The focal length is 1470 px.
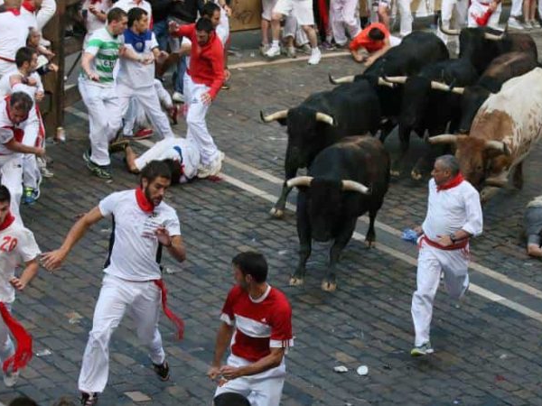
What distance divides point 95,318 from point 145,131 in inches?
283

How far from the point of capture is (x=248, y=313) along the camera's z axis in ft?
31.3

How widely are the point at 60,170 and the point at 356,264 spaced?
3.84 metres

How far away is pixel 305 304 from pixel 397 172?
14.5 ft

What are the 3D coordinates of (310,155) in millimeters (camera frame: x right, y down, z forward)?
(417, -503, 15619)

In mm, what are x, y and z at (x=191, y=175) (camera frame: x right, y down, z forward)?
(-875, -302, 16155)

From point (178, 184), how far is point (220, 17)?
12.6 ft

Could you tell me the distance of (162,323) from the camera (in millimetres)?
12499

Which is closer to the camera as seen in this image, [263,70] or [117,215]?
[117,215]

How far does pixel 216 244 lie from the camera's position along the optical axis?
47.4 feet

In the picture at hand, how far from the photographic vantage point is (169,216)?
10.6m

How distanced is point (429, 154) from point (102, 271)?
5454 mm

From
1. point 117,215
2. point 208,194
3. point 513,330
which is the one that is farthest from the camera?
point 208,194

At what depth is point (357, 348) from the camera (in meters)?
12.3

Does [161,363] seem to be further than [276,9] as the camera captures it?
No

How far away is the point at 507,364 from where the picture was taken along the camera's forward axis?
12.2m

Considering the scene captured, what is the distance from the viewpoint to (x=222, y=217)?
15.3 meters

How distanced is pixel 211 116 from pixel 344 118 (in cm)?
311

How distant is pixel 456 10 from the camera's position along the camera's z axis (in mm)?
24611

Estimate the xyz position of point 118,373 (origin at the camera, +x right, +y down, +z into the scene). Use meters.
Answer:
(-1.18, 1.32, 11.43)

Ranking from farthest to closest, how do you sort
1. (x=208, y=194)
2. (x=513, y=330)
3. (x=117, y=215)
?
(x=208, y=194)
(x=513, y=330)
(x=117, y=215)

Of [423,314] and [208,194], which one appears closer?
[423,314]

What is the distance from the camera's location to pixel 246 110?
1919 cm
